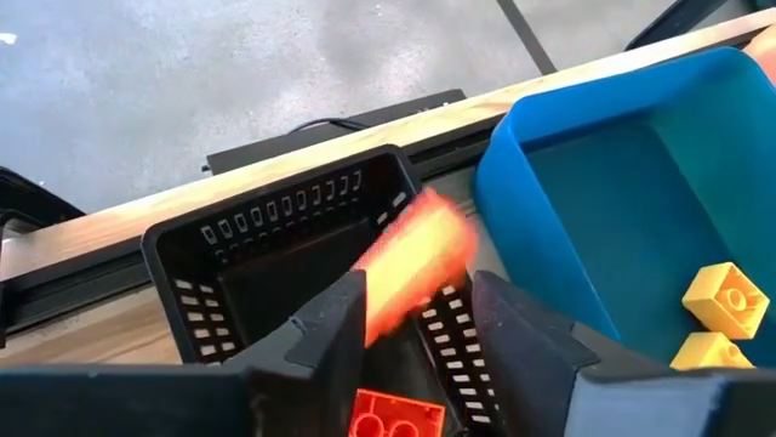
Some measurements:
Suppose the black basket located at (244, 256) and a cup placed at the exact middle of the image trade positions. Which way does the black basket located at (244, 256) travel, right or left?
Right.
Starting at the yellow-orange studded plastic brick located at (725, 301) in the picture, which direction, left or right, leads horizontally to the red block located at (389, 416)?
Left.
Were the wrist camera rolled upside down about its lens axis, would the red block located at (389, 416) show up to the left or right of the yellow-orange studded plastic brick located at (725, 301)?
Right.
Relative to the black basket located at (244, 256), is steering to the left a move toward or away from it?
Toward.
